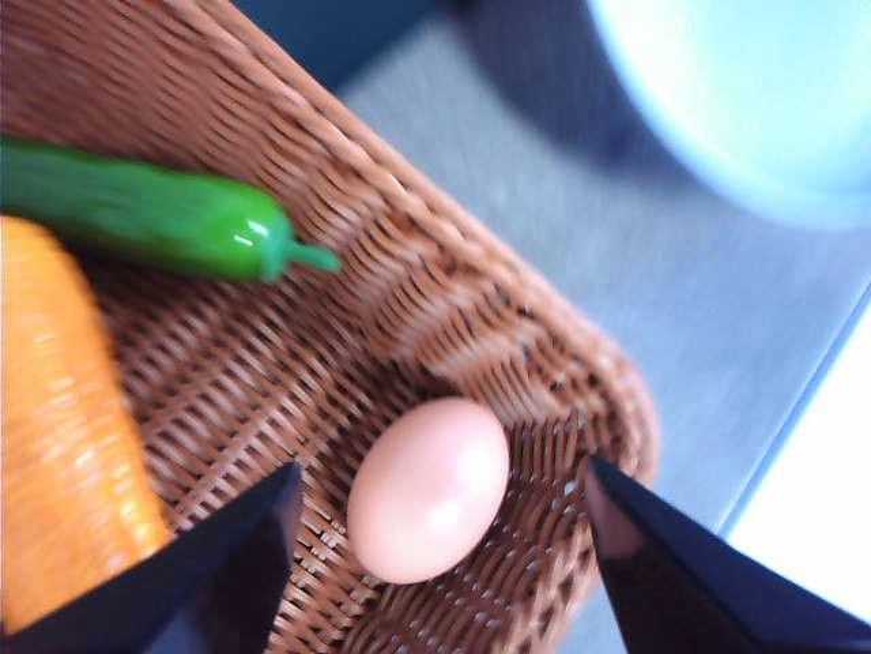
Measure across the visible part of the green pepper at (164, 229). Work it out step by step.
Real size ~ 2.8 cm
Opposite edges: (158, 265), (176, 172)
Size in the image = sqrt((176 - 158)**2 + (265 - 172)**2) = 95 px
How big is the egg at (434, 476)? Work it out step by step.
Real size ~ 5.9 cm
Opposite edges: (383, 579), (472, 401)
Size in the image = sqrt((472 - 383)**2 + (579 - 401)**2) = 199 px
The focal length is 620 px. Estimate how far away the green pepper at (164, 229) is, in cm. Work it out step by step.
Distance = focal length * real size / size in the image = 620 * 2.8 / 95 = 18.3 cm
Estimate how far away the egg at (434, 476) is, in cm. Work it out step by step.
Distance = focal length * real size / size in the image = 620 * 5.9 / 199 = 18.4 cm
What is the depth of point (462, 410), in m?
0.194
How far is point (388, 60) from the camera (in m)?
0.251
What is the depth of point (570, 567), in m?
0.171
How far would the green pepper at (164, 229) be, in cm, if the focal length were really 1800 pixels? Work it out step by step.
Distance = focal length * real size / size in the image = 1800 * 2.8 / 95 = 53.1 cm
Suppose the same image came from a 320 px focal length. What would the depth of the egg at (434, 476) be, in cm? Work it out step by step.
Distance = focal length * real size / size in the image = 320 * 5.9 / 199 = 9.5 cm
